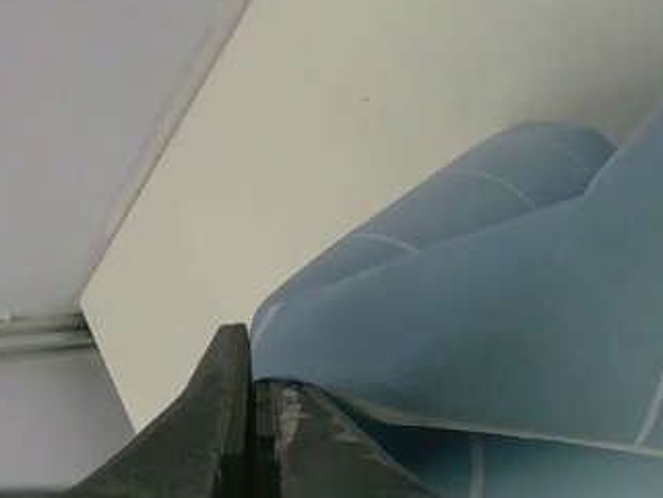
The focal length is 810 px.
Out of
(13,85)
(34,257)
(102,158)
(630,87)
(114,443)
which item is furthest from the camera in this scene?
(114,443)

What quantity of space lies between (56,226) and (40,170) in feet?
0.253

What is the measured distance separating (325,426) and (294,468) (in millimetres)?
13

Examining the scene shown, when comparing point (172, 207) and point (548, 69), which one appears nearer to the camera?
point (548, 69)

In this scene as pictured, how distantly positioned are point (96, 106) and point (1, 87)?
0.081 m

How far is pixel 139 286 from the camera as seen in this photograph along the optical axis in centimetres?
72.8

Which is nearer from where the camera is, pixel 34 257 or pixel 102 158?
pixel 102 158

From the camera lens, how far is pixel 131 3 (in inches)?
22.34

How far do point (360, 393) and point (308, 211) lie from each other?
450mm

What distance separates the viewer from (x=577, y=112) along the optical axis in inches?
17.14

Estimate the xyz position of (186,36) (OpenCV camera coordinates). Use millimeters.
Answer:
(-113, -166, 620)

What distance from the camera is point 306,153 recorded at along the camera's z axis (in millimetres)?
576

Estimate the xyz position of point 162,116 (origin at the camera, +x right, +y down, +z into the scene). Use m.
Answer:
(-0.144, -0.112, 0.671)

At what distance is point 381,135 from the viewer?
20.80 inches

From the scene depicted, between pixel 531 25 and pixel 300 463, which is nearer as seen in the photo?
pixel 300 463

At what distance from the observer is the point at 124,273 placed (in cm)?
74.4

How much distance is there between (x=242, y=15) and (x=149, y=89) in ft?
0.318

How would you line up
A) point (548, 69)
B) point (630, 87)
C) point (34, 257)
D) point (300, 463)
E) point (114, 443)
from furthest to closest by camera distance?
point (114, 443) > point (34, 257) > point (548, 69) > point (630, 87) > point (300, 463)

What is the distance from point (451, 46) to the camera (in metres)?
0.490

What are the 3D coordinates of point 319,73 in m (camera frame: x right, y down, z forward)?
(-0.009, -0.124, 0.566)

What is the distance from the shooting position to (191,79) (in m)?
0.650

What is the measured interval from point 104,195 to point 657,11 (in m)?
0.479

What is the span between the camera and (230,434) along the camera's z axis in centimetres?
9.2
